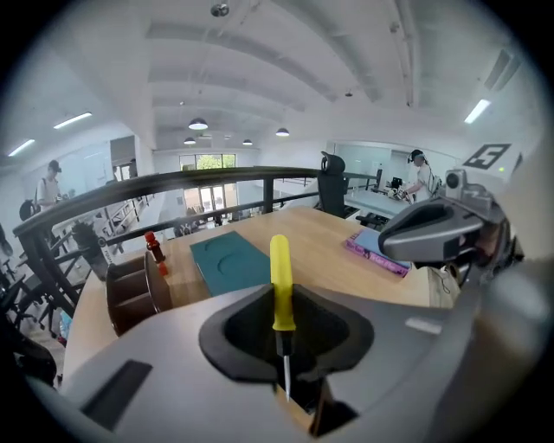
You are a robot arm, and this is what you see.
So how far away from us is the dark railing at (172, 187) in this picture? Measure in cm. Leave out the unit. 49.4
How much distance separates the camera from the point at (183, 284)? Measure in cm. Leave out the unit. 28.7
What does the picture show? A wrist or gripper camera looks over a wooden table with assorted objects on it, with a yellow-handled tool at the gripper, a second gripper on the right and a bright white room with people behind a dark railing.
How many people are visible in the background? There are two people visible in the background.
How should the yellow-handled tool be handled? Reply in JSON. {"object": "yellow-handled screwdriver", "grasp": "hold firmly by the yellow handle", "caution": "keep the metal tip pointed away from people"}
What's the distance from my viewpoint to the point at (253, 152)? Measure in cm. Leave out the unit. 645.1
